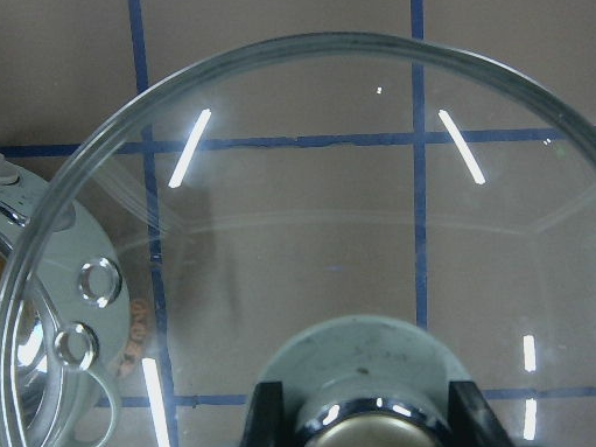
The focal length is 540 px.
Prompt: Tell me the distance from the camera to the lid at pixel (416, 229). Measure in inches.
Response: Approximately 18.7in.

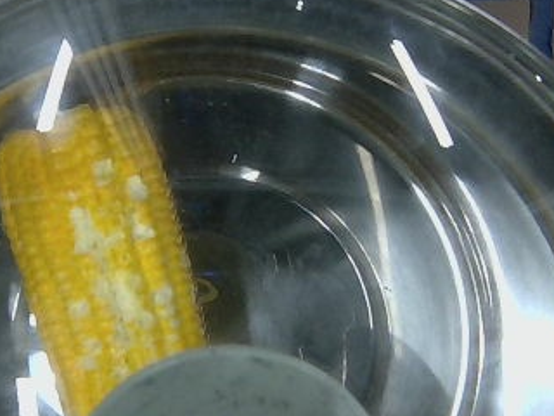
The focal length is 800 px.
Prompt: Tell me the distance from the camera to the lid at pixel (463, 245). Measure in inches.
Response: Approximately 9.5in.

